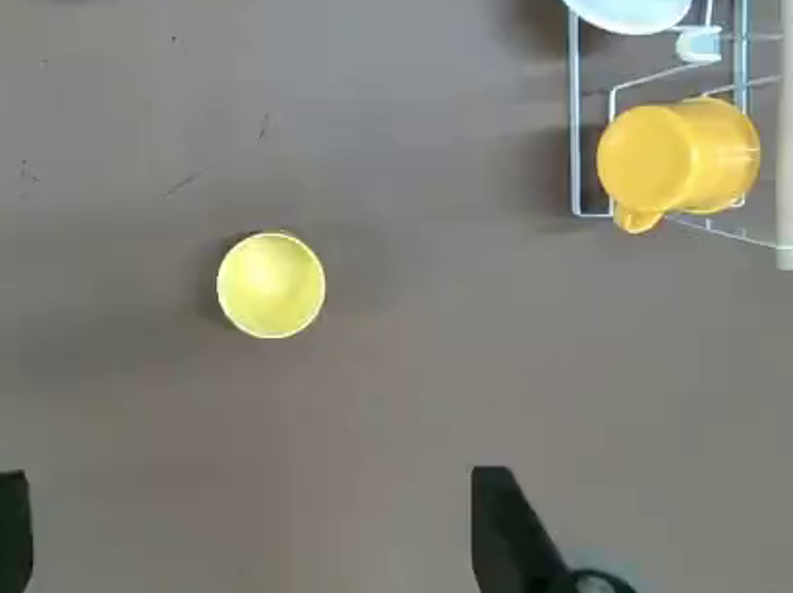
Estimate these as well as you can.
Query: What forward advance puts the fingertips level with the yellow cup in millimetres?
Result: 434
